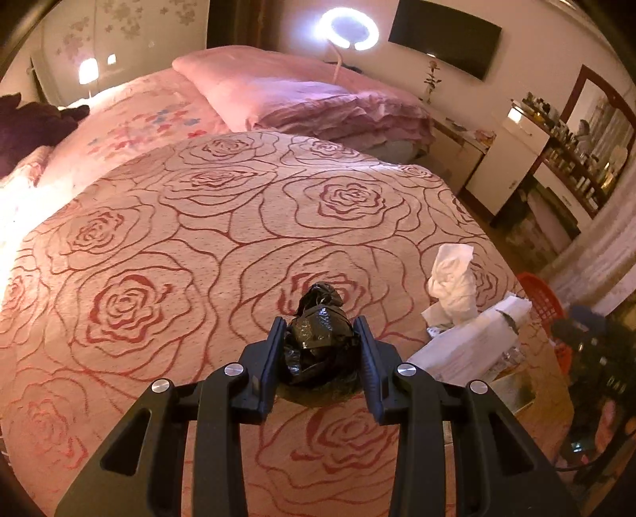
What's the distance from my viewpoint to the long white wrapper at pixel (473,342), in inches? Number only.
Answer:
5.2
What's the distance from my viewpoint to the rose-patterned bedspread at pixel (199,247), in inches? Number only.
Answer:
7.0
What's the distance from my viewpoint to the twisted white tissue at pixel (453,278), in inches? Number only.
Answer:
6.5
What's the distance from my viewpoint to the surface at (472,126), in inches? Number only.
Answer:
53.9
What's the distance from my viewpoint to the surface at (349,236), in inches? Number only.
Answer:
8.4
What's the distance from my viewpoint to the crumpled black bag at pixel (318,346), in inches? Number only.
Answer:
3.6
